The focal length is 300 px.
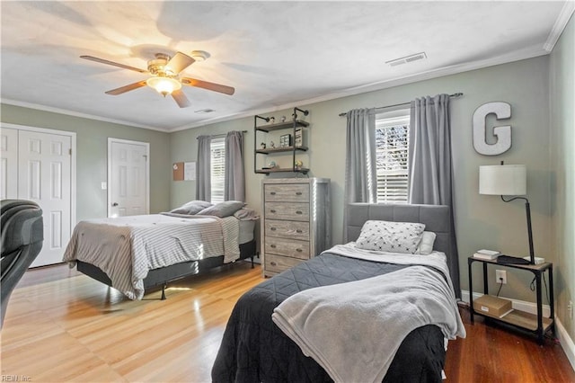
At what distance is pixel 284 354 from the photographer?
1.54 m

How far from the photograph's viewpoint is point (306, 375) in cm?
146

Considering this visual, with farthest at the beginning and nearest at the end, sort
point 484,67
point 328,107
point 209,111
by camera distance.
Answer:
point 209,111 → point 328,107 → point 484,67

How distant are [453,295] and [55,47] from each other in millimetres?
3832

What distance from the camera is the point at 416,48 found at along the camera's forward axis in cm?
270

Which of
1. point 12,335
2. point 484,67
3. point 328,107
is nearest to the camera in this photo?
point 12,335

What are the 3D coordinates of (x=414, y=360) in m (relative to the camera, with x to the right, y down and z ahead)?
(0.54, 0.71, 1.26)

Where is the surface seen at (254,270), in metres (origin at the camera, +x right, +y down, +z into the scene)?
(-0.49, 1.17, 4.45)

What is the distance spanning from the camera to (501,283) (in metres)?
2.88

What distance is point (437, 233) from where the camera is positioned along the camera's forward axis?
2957 millimetres

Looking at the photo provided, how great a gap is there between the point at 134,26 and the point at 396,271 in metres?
2.63

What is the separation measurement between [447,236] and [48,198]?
548 cm

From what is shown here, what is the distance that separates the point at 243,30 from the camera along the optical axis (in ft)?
7.73

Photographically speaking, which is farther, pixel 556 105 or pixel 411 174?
pixel 411 174

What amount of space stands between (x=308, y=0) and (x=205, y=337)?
8.60 feet

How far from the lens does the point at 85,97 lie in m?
4.07

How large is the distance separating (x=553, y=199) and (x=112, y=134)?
6174 millimetres

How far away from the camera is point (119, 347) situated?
227 cm

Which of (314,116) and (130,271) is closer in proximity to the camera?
(130,271)

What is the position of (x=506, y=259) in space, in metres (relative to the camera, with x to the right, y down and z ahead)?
(1.88, 0.58, 2.57)

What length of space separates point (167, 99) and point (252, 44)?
2113 millimetres

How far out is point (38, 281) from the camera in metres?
3.81

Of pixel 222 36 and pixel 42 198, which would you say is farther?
pixel 42 198
